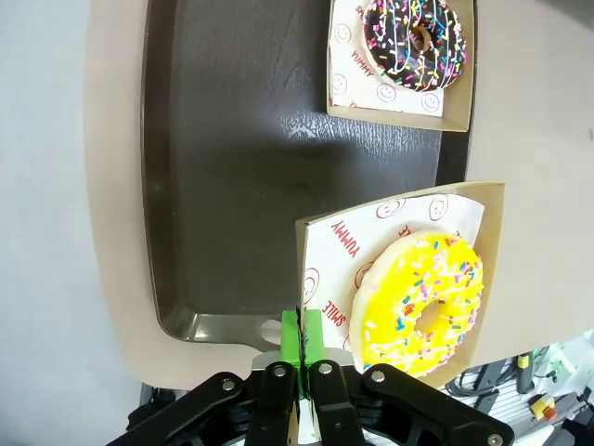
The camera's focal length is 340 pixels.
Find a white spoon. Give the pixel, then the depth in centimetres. This photo doesn't show any white spoon.
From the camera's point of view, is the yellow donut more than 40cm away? No.
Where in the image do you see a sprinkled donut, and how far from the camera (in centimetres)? (413, 42), 22.5cm
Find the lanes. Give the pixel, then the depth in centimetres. I can't spot any lanes.
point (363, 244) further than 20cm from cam No.
